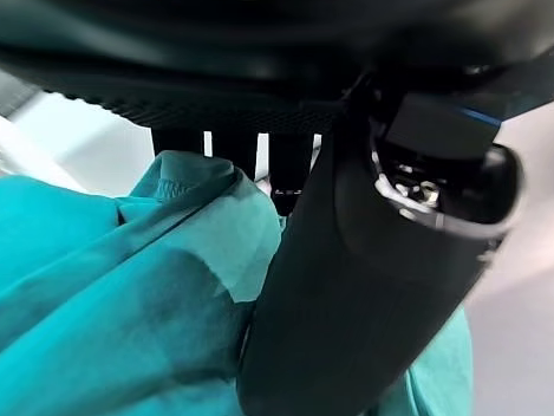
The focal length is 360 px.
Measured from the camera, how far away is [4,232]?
112mm

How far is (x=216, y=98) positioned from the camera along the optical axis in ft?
0.206

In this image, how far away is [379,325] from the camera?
0.217 ft

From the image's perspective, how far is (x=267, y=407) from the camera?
86 millimetres

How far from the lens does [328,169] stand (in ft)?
0.211

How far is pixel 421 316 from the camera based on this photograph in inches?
2.56

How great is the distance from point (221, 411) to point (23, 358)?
0.151 feet

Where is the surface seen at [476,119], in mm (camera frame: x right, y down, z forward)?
(31, -13, 55)

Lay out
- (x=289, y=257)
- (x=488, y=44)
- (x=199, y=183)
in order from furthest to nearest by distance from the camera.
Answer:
1. (x=199, y=183)
2. (x=289, y=257)
3. (x=488, y=44)

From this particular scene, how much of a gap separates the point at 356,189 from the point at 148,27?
39 millimetres

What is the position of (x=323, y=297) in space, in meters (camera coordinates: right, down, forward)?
(0.008, 0.017, 0.067)

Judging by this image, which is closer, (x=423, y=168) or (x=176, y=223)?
(x=423, y=168)

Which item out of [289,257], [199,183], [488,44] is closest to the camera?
[488,44]

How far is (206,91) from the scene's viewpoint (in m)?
0.061

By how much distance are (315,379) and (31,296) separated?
7.0 cm

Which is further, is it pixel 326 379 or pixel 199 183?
pixel 199 183

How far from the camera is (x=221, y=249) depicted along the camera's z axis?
99 millimetres

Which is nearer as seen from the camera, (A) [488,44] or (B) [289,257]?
(A) [488,44]

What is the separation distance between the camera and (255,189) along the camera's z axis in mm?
110

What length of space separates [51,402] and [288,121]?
0.251 feet

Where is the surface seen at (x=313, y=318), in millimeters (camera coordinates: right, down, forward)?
(7, 22, 70)

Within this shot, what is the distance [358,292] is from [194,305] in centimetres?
4.7

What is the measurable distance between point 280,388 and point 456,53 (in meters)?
0.074
